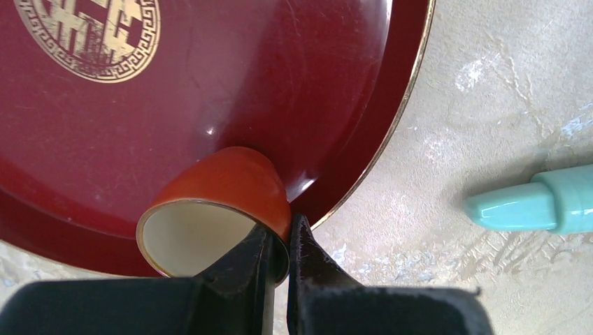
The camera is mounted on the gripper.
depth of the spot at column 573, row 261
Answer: 183 millimeters
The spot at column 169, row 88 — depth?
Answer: 153 millimeters
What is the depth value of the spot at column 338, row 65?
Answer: 141 millimeters
